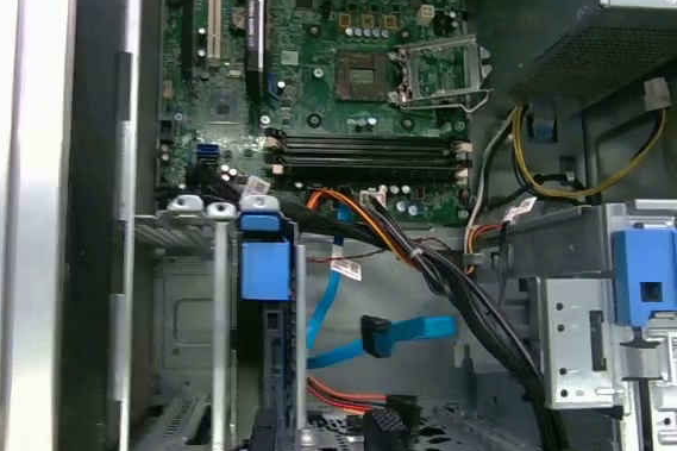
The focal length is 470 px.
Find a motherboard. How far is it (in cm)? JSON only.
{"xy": [315, 71], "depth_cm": 37.2}
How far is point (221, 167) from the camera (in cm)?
35.3
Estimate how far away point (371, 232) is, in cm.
32.0
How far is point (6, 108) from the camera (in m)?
0.374
